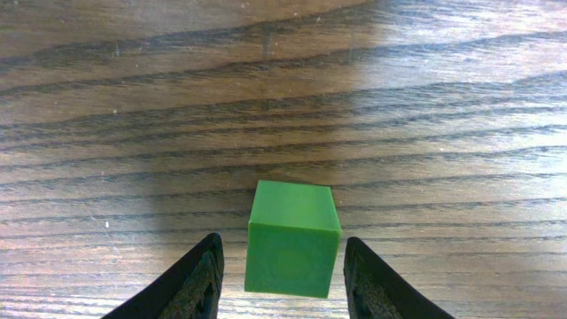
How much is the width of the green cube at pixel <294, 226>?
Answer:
2.5 centimetres
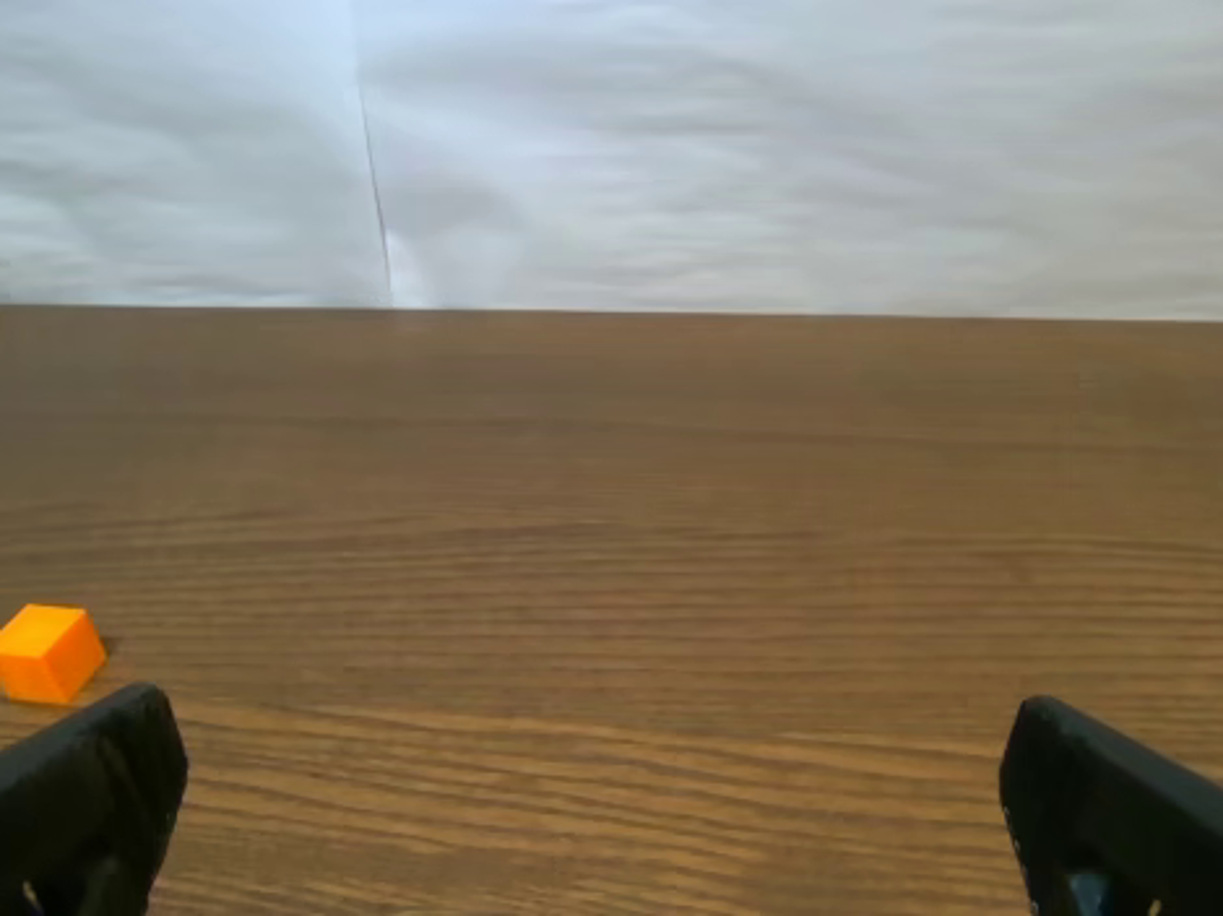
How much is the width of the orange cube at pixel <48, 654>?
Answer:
4.2 centimetres
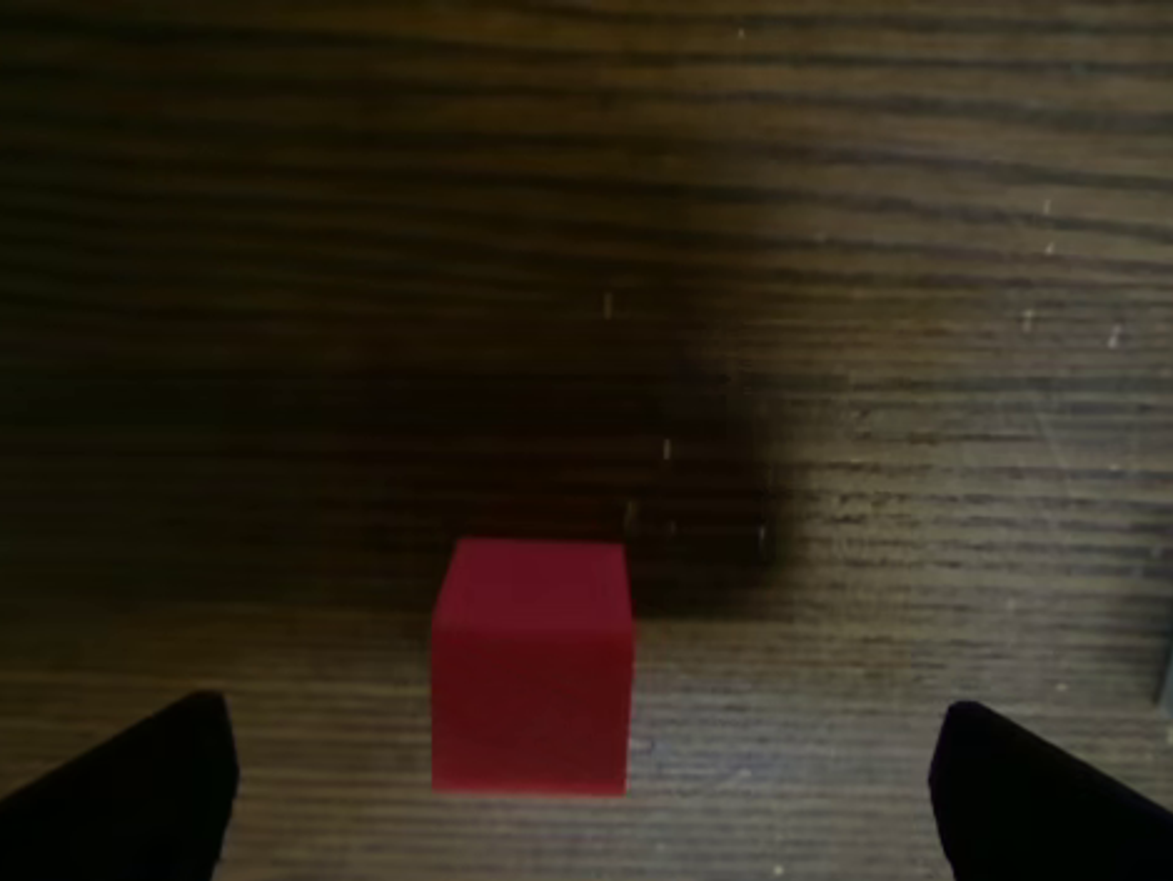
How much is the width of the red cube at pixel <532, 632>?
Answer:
2.4 centimetres
